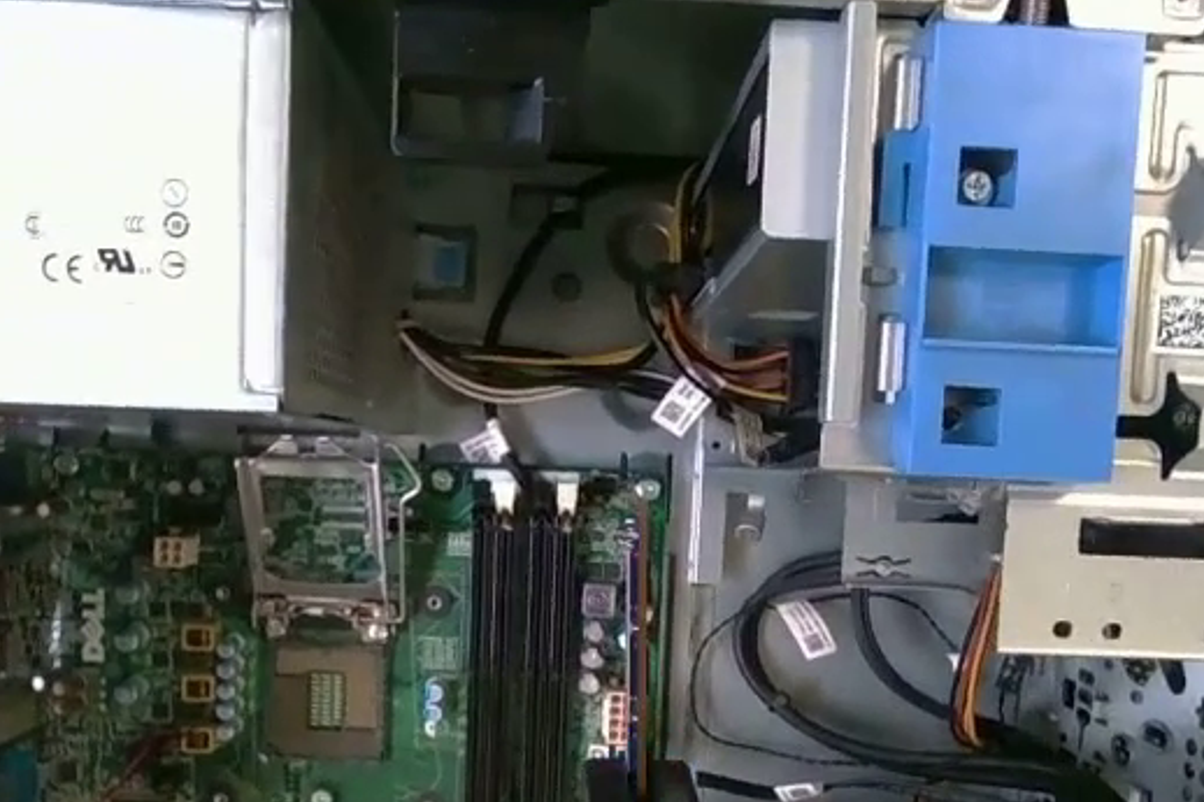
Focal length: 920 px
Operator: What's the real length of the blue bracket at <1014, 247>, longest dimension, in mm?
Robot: Around 81 millimeters long.
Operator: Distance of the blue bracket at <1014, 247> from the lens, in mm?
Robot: Approximately 166 millimeters.
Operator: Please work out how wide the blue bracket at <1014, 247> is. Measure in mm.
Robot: 44 millimeters, roughly.
